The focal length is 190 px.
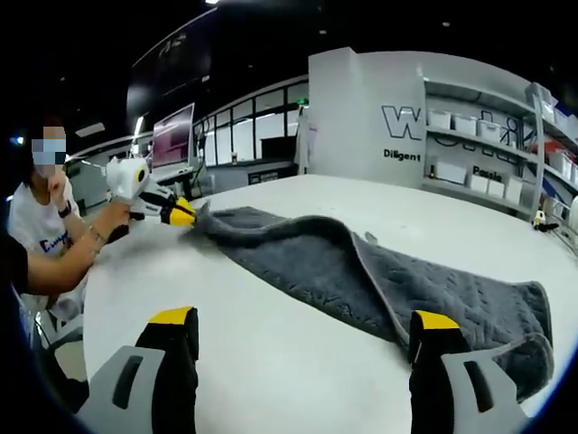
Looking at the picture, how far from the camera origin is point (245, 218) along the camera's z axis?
446mm

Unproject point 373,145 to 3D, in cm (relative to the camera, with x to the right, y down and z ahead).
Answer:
(101.2, -110.4, 232.1)

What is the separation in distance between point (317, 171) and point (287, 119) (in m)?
1.646

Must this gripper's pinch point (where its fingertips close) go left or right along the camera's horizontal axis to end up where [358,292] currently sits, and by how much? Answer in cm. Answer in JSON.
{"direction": "right", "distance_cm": 5.7}

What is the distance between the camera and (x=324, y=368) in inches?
5.05

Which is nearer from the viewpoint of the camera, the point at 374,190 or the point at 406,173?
the point at 374,190

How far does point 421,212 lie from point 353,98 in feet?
8.043

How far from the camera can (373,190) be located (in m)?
0.786

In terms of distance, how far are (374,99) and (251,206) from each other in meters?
2.525

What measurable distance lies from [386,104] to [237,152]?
3981 millimetres

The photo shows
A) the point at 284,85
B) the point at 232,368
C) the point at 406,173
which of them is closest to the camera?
the point at 232,368

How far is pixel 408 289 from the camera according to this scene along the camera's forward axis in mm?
181

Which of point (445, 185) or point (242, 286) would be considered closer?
point (242, 286)

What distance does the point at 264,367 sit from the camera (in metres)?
0.129

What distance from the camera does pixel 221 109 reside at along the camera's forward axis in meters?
4.428

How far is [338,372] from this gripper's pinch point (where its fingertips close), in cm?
7.1

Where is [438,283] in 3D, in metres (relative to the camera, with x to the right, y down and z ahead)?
(0.191, 0.079, 0.203)

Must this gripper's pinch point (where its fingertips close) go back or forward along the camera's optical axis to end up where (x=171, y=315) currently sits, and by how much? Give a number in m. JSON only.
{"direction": "back", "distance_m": 0.048}

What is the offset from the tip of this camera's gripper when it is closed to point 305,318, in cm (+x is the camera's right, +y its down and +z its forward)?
(-0.5, 4.3, 5.8)

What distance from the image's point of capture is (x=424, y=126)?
1415 millimetres

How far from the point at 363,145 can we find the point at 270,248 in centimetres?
254.9

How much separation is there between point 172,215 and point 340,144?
2636 mm

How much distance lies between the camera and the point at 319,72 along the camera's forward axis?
220.0 centimetres

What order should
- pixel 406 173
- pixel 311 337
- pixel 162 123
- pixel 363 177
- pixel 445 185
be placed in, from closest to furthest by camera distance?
pixel 311 337 < pixel 162 123 < pixel 445 185 < pixel 406 173 < pixel 363 177

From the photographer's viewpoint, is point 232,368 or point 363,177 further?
point 363,177

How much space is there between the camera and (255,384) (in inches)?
4.40

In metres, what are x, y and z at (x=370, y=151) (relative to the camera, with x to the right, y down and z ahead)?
(0.980, -1.022, 2.369)
